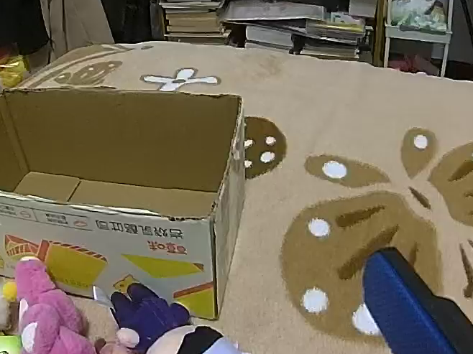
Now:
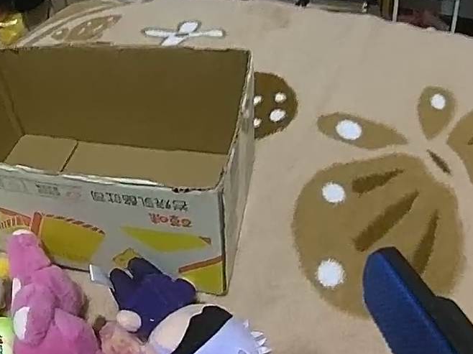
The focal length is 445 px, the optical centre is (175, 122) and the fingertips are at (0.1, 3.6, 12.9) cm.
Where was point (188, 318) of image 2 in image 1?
[182, 336]
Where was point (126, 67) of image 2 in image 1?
[126, 111]
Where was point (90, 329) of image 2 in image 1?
[92, 346]
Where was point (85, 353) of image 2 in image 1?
out of view
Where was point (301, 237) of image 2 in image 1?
[288, 268]
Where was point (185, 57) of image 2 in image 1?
[181, 102]
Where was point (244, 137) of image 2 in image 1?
[234, 176]
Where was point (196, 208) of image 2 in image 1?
[190, 236]
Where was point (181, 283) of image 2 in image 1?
[176, 307]
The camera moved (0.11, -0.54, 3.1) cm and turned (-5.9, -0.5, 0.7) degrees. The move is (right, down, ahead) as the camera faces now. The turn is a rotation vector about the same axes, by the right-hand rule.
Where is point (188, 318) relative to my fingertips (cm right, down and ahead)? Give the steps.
Same point in image 1: (182, 336)
Lens distortion: too large to triangulate
Estimated depth ≈ 23.7 cm
Right of the camera ≈ 0.7 cm
Down from the camera ≈ 11.2 cm
From the fingertips = (right, down, depth) - fingertips = (0.7, 11.2, 23.7) - (0.1, 3.6, 12.9) = (0.6, 7.6, 10.8) cm
Between the fingers? no
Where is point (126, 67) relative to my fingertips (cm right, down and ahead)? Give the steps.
Same point in image 1: (126, 111)
Lens distortion: small
With the camera's turn undone = (126, 111) rotated by (5.9, 0.5, -0.7) degrees = (129, 65)
Parallax in x = 129 - 126 = 3 px, too small to triangulate
Estimated depth ≈ 36.7 cm
Right of the camera = (x - centre x) · depth / focal length = (126 - 175) · 36.7 / 445 = -4.0 cm
Down from the camera = (y - centre y) · depth / focal length = (67 - 122) · 36.7 / 445 = -4.5 cm
From the fingertips = (right, down, depth) - fingertips = (-4.0, -4.5, 36.7) - (0.1, 3.6, 12.9) = (-4.1, -8.1, 23.8) cm
Between the fingers? no
